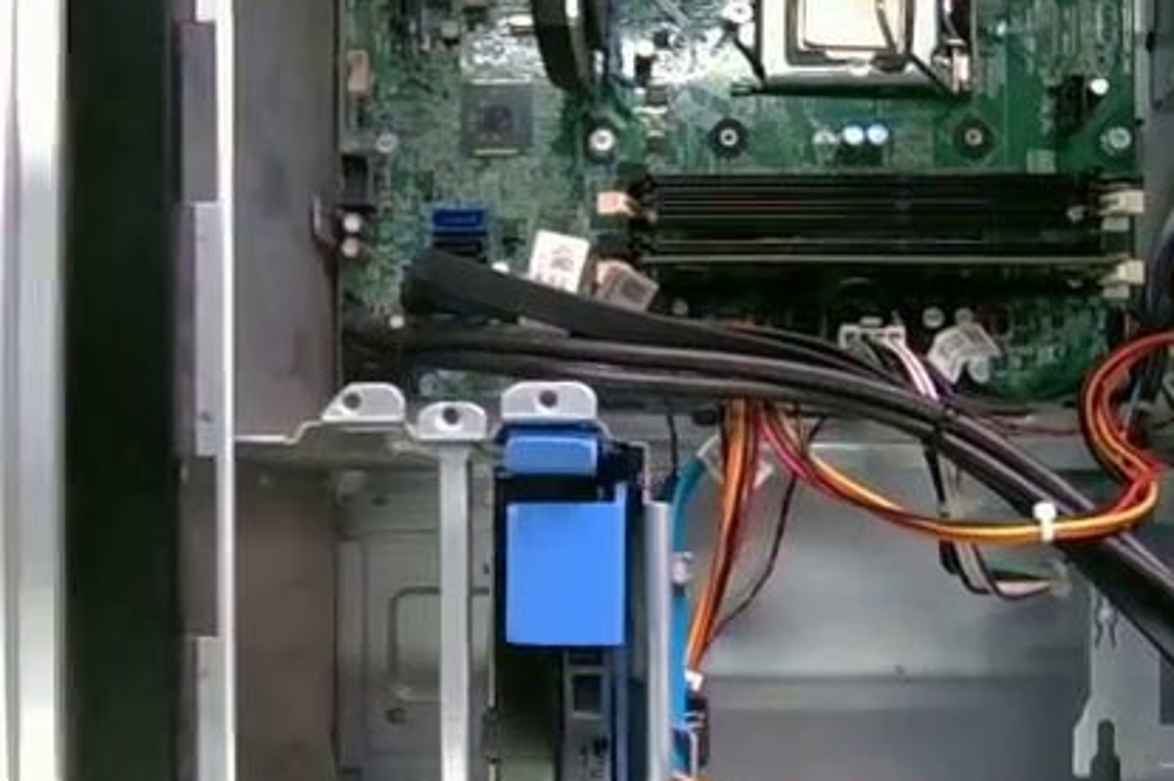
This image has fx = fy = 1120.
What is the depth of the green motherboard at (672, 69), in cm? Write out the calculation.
Actual span ≈ 24.1 cm
Endpoints: (343, 69), (1132, 69)
Apparent span = 1132 - 343 = 789 px
Distance = focal length × actual span / apparent span = 1120 × 24.1 / 789 = 34.2 cm
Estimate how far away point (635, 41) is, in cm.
34.2
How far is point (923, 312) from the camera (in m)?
0.33
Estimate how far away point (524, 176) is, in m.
0.34
